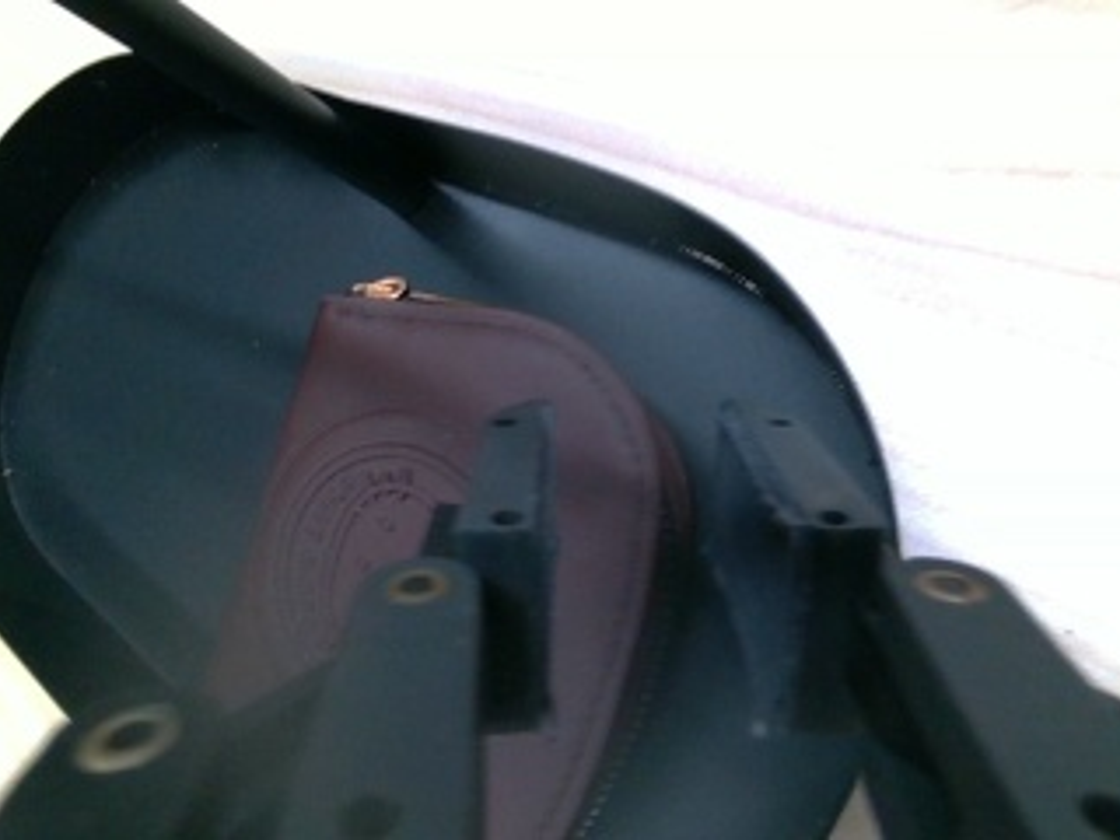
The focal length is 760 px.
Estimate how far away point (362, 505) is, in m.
0.137
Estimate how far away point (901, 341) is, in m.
0.138
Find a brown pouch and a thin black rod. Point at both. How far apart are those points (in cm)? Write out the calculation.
Brown pouch: pixel (418, 369), depth ≈ 14.3 cm
Thin black rod: pixel (264, 106), depth ≈ 15.3 cm
Difference across the image ≈ 6.3 cm
Depth difference = 15.3 − 14.3 = 1.0 cm
Distance = √(difference across the image² + depth difference²) = √(6.3² + 1.0²) = 6.4 cm
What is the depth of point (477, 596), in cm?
7.0
